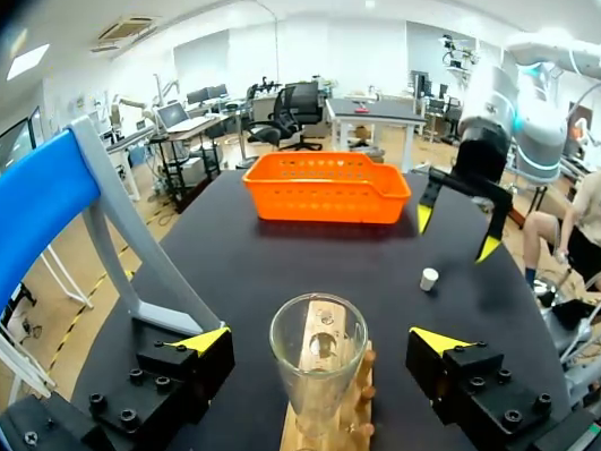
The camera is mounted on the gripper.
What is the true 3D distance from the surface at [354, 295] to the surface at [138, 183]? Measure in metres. Roughly 3.748 metres.
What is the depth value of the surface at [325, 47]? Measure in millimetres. 3824 millimetres.
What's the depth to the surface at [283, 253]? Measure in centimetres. The camera is 37.9 centimetres from the surface at [283, 253].
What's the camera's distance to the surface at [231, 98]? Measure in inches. Somewhere near 180.9 inches.
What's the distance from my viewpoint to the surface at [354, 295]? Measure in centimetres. About 30.1 centimetres.
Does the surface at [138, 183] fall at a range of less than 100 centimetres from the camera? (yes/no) no
